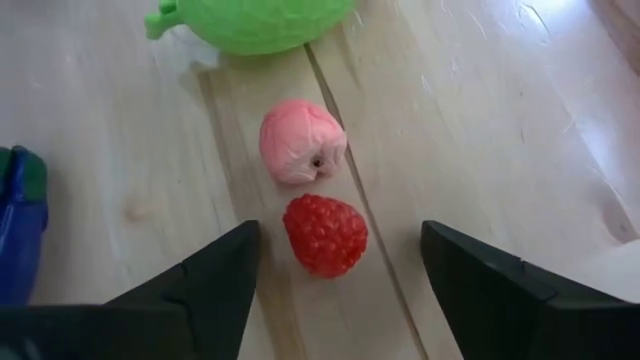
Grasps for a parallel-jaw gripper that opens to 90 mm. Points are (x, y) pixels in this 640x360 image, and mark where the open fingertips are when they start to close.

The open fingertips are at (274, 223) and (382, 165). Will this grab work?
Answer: No

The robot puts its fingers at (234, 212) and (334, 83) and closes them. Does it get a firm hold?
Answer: Yes

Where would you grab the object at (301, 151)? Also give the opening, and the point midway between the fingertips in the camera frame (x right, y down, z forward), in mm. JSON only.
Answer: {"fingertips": [[234, 160], [374, 140]], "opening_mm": 49, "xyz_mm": [-5, -10, 114]}

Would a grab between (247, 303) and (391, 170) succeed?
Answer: Yes

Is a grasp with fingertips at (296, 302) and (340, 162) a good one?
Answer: No

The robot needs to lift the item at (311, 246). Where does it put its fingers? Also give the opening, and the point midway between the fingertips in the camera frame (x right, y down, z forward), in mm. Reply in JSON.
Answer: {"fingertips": [[271, 280], [371, 189]], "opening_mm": 45, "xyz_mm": [2, 18, 109]}

